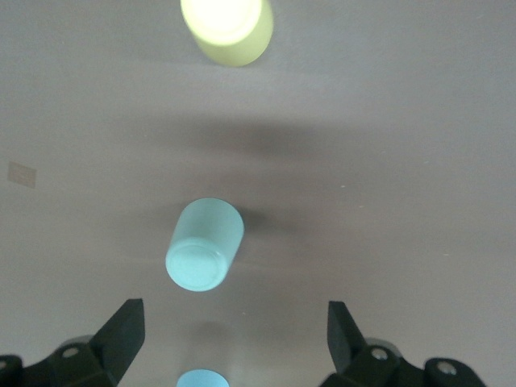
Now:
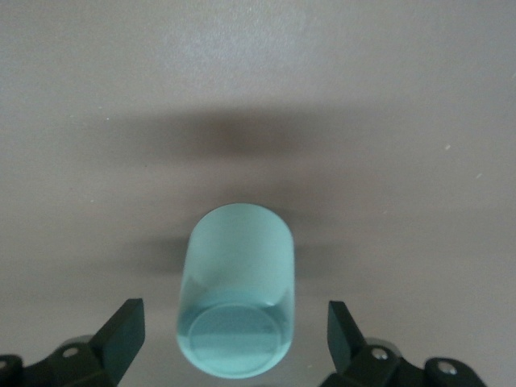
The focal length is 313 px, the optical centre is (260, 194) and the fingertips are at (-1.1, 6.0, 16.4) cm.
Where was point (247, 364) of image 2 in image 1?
[199, 282]
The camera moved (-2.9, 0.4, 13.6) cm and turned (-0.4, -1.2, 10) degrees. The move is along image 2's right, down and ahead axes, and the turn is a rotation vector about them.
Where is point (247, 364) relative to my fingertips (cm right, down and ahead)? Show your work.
In image 1: (199, 282)
Lens distortion: small
Without the rotation = (199, 282) rotated by (0.4, 1.2, -10) degrees = (222, 288)
Parallax in y = 288 - 364 = -76 px
Pixels from centre = 288 - 194 = 94 px
Depth = (focal length * move down - pixels from centre * move ahead) / parallax = (313 * 0.4 - 94 * 13.6) / (-76) = (125.2 - 1278.4) / (-76) = -1153.2 / (-76) = 15.2 cm
Right of the camera = (x - centre x) * depth / focal length = (247 - 260) * 15.2 / 313 = -0.6 cm
Down from the camera = (y - centre y) * depth / focal length = (364 - 194) * 15.2 / 313 = 8.3 cm
From the fingertips = (right, down, depth) - fingertips = (-0.6, 8.3, 15.2) - (-1.1, 6.0, 16.4) = (0.5, 2.3, -1.2) cm
Would closing now pinch that exact spot? no
